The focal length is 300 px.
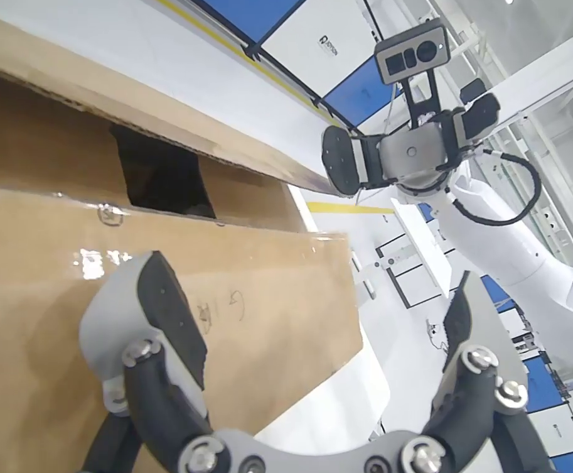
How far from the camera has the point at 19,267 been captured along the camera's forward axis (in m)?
0.102

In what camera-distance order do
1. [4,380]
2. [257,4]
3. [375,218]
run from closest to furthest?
[4,380], [257,4], [375,218]

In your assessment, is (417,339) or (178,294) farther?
(417,339)

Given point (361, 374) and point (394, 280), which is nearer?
point (361, 374)

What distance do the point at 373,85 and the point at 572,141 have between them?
13.049ft

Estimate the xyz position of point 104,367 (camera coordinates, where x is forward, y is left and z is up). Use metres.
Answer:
(0.083, 0.051, -0.036)

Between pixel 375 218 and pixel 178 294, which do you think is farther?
pixel 375 218

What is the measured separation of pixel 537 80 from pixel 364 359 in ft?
16.464

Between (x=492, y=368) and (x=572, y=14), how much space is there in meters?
6.035

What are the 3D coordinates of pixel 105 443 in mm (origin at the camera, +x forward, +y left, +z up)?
(73, 46, -52)

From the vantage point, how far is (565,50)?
342.9 cm

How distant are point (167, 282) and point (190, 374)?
0.109 ft

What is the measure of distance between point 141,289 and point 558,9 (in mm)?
6175

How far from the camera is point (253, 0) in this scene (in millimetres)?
2347

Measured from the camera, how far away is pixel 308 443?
0.388 metres

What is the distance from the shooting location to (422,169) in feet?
0.871

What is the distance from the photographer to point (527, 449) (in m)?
0.060

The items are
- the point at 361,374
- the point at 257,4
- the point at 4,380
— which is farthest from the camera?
the point at 257,4

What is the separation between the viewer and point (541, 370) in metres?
3.774

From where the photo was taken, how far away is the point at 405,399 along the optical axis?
79.58 inches

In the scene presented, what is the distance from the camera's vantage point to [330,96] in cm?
375.9

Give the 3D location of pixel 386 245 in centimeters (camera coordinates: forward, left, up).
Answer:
(319.3, -108.8, -9.4)

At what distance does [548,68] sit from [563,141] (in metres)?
1.903
